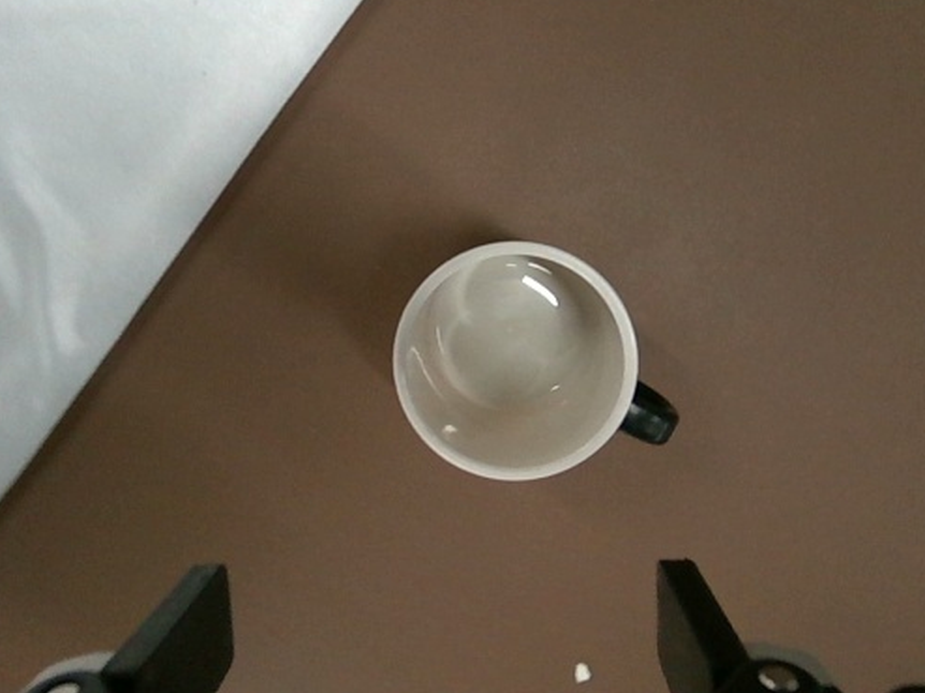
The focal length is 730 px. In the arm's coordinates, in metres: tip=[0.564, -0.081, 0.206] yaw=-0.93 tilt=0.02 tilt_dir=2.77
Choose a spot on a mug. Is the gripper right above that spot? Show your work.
Mug: at (515, 347)
Spot straight below the gripper: (474, 378)
Error right in the picture ≈ 0.021 m
Error up in the picture ≈ 0.016 m
Picture right, in the arm's axes = (cos(yaw), sin(yaw)) = (cos(-0.93), sin(-0.93)) = (0.598, -0.802)
Picture up, in the arm's axes = (-sin(yaw), cos(yaw)) = (0.802, 0.598)
Move = error right × picture right + error up × picture up = 0.021 × (0.598, -0.802) + 0.016 × (0.802, 0.598) = (0.025, -0.007) m
Goal = tip + move = (0.564, -0.081) + (0.025, -0.007) = (0.589, -0.088) m
Length of the move = √(0.025² + (-0.007)²) = 0.026 m
Lined up (within 0.02 m)? 0.026 ≥ 0.02, so no
